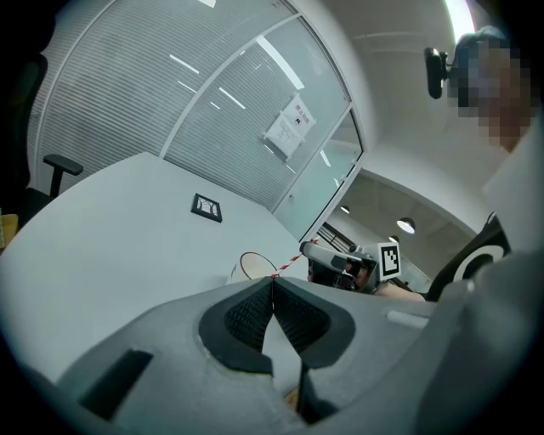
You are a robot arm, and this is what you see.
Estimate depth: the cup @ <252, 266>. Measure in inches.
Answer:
Approx. 9.0in
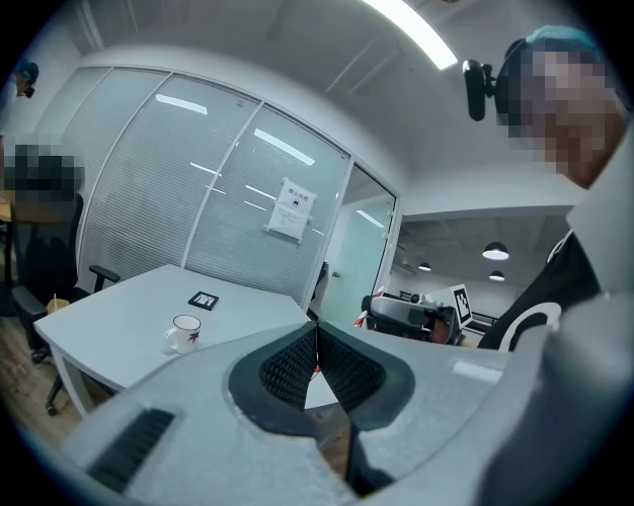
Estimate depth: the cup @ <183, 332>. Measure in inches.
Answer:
Approx. 11.4in
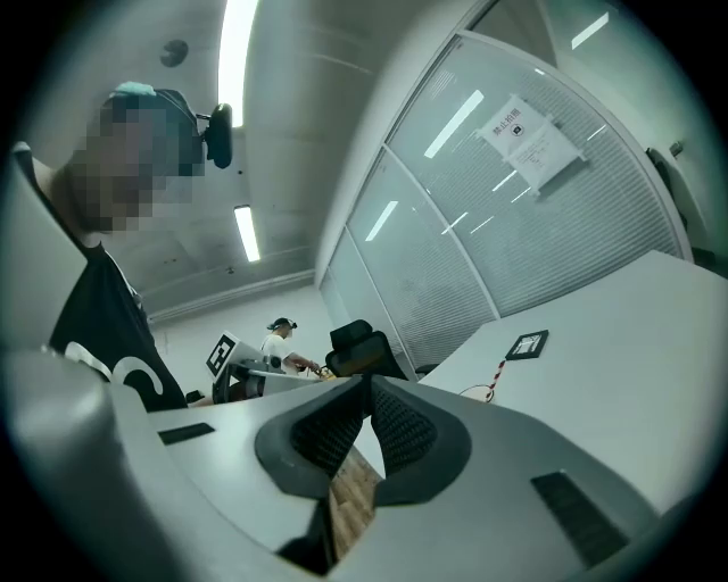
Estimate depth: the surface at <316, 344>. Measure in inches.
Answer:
Approx. 140.7in
